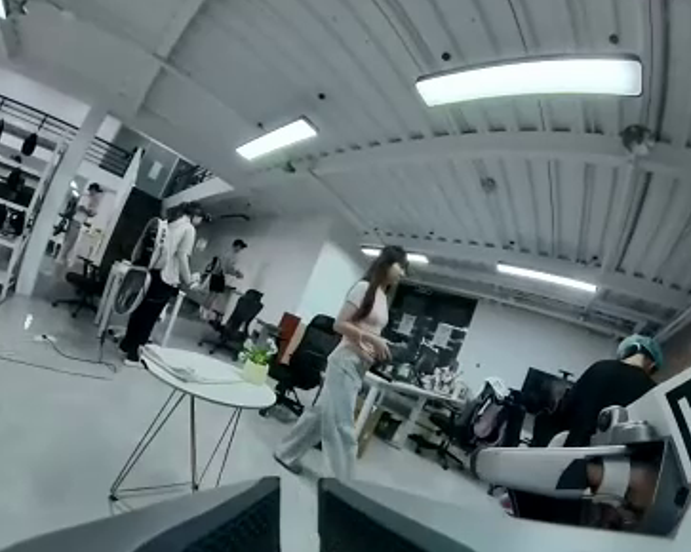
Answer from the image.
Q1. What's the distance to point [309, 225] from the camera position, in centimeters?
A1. 486.0

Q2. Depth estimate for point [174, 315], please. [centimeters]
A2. 285.6

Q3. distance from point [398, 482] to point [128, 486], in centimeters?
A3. 205.6

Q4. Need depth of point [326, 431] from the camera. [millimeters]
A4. 1459

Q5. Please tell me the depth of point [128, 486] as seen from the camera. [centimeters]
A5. 78.7

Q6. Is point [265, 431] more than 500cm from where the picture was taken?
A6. Nope

